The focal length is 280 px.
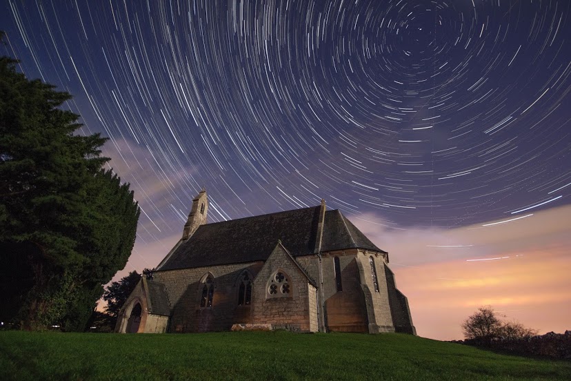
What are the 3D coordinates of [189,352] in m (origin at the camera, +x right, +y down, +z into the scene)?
(-3.44, 5.79, 9.98)

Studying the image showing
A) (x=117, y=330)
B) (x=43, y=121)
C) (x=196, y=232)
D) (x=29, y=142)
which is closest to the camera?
(x=29, y=142)

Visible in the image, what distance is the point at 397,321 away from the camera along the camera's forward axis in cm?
2367

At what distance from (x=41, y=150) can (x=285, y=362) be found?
16.8 meters

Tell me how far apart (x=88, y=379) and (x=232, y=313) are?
19536 millimetres

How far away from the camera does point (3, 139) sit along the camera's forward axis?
1493cm

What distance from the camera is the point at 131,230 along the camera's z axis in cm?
2788

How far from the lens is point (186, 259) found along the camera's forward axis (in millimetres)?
29578

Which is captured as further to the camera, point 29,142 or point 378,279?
point 378,279

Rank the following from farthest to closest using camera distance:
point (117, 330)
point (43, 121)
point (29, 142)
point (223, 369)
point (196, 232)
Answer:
point (196, 232), point (117, 330), point (43, 121), point (29, 142), point (223, 369)

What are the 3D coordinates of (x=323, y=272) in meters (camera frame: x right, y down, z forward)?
(3.33, 7.11, 24.27)

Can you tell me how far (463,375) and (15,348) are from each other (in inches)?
560

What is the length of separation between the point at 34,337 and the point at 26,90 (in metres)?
14.0

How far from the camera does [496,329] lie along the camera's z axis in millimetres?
45969

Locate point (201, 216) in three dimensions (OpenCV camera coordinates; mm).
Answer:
(-11493, 3518, 37938)

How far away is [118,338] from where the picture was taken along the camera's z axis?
13633 mm

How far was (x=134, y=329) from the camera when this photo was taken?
28.8m

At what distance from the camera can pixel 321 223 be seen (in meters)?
27.3

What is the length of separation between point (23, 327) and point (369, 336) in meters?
23.7

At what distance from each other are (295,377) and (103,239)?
22.6m

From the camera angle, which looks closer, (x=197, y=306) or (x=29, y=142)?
(x=29, y=142)

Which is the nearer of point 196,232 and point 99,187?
point 99,187

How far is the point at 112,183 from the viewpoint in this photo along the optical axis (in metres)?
27.3
